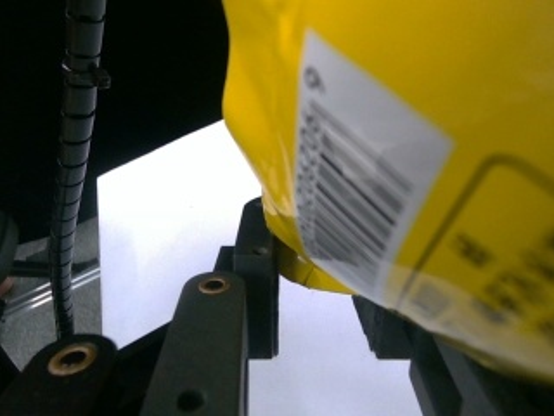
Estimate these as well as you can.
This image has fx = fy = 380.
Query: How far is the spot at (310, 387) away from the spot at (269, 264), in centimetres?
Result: 14.5 centimetres
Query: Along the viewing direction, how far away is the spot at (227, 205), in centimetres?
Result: 31.3 centimetres
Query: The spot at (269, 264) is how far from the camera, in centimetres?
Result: 8.5 centimetres
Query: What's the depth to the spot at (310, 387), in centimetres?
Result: 20.1 centimetres
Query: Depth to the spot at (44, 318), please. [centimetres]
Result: 118.0 centimetres
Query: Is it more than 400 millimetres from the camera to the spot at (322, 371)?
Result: No
